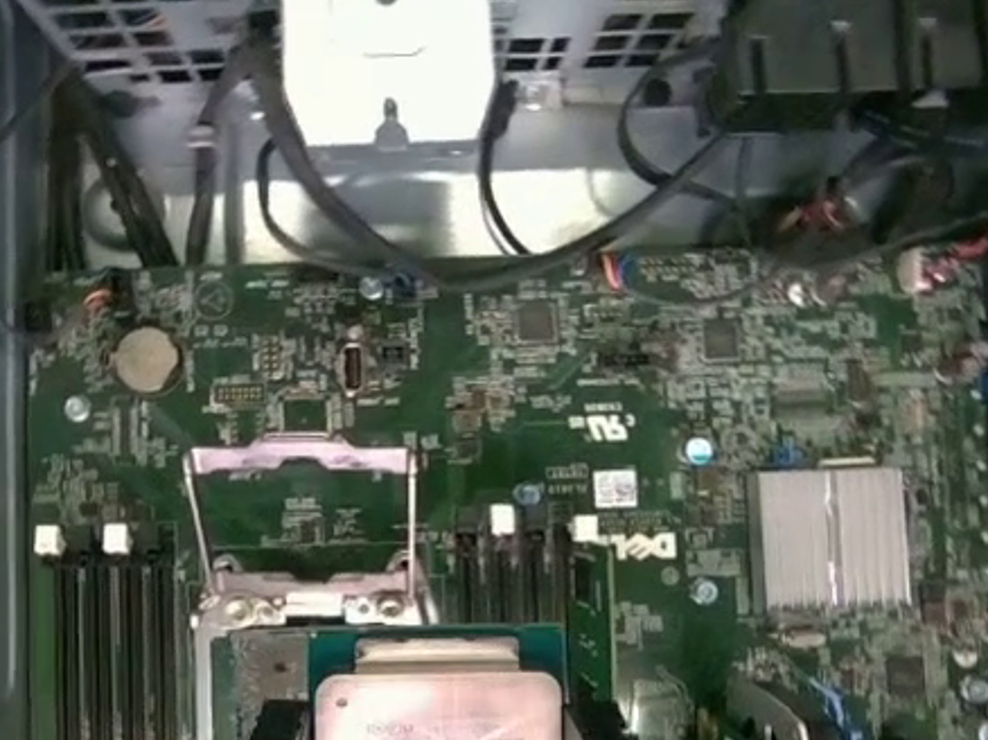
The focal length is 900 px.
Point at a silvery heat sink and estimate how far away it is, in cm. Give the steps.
Pixel: (828, 538)
Edge pixels: (761, 542), (907, 534)
Span in the image = sqrt((907 - 761)^2 + (542 - 534)^2) = 146 px
True span ≈ 4.4 cm
Distance = focal length * true span / span in the image = 900 * 4.4 / 146 = 27.1 cm
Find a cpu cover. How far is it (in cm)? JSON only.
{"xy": [301, 499], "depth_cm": 28.0}
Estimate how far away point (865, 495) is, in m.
0.27
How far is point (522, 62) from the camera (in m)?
0.29
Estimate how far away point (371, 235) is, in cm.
24.0
